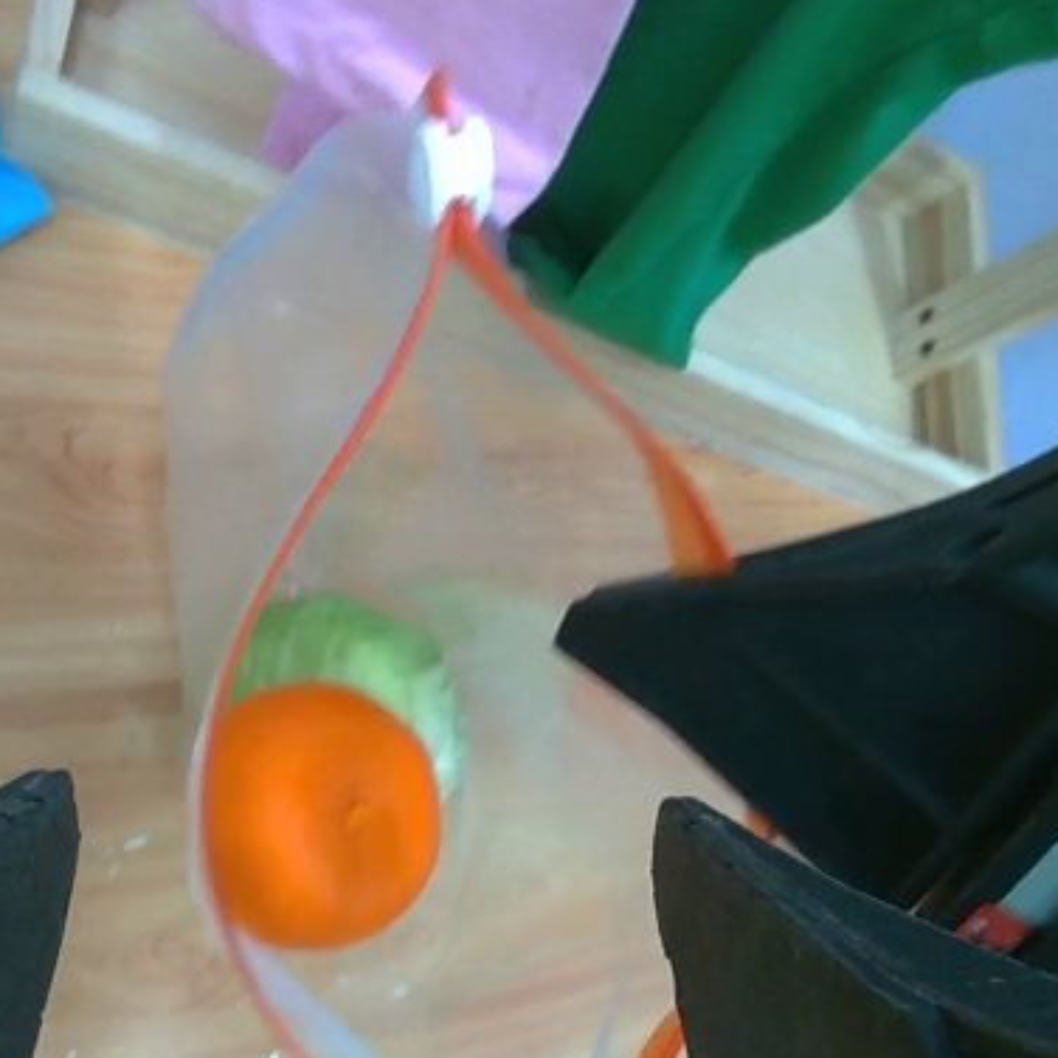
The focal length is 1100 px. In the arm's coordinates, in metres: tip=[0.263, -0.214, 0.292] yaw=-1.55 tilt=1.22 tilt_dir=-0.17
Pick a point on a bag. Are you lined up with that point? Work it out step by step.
Bag: at (507, 1020)
Going straight down, the gripper lands at: (4, 933)
Gap right in the image ≈ 0.213 m
Gap up in the image ≈ -0.024 m
Image right, in the arm's axes = (cos(yaw), sin(yaw)) = (cos(-1.55), sin(-1.55)) = (0.021, -1.000)
Image up, in the arm's axes = (-sin(yaw), cos(yaw)) = (1.000, 0.021)
Move = gap right × image right + gap up × image up = 0.213 × (0.021, -1.000) + (-0.024) × (1.000, 0.021) = (-0.020, -0.214) m
Target = tip + move = (0.263, -0.214) + (-0.020, -0.214) = (0.243, -0.428) m
Length of the move = √((-0.020)² + (-0.214)²) = 0.215 m
Lined up (within 0.02 m)? 0.215 ≥ 0.02, so no
